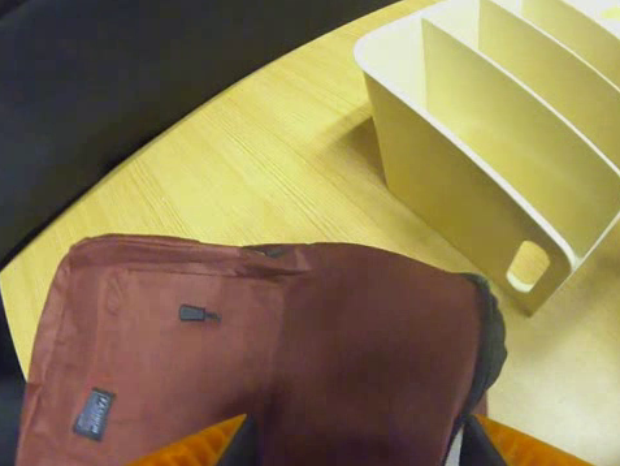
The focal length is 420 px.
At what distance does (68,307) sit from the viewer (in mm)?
321

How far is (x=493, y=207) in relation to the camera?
27.7 cm

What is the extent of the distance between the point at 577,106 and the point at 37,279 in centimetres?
70.5

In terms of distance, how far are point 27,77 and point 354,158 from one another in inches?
15.05

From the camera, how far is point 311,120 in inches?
20.55

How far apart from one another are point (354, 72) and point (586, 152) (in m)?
0.380

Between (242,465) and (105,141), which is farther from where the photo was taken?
(105,141)

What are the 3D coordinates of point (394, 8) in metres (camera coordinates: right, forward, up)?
(0.138, 0.632, 0.458)

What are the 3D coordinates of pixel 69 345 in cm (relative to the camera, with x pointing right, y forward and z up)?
(-21.3, 30.8, -10.5)

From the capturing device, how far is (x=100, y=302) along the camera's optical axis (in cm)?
32.2

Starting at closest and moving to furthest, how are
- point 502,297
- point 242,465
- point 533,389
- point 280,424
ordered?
1. point 242,465
2. point 280,424
3. point 533,389
4. point 502,297

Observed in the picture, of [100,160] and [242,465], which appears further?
[100,160]

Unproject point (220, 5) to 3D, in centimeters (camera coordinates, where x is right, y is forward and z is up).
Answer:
(-11.3, 42.3, 31.0)

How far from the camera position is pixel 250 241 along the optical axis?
1.477 feet

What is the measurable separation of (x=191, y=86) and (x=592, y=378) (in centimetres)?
60.8

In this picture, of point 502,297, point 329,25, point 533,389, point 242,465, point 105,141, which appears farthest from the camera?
point 329,25

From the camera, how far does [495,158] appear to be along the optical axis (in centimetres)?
38.0

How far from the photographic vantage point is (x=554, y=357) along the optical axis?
316mm

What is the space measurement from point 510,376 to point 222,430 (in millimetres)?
290

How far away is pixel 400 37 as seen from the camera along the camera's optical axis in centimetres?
31.7

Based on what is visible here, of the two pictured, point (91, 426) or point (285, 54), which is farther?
point (285, 54)

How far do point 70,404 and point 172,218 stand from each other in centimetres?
27.8

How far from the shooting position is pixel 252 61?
562 millimetres
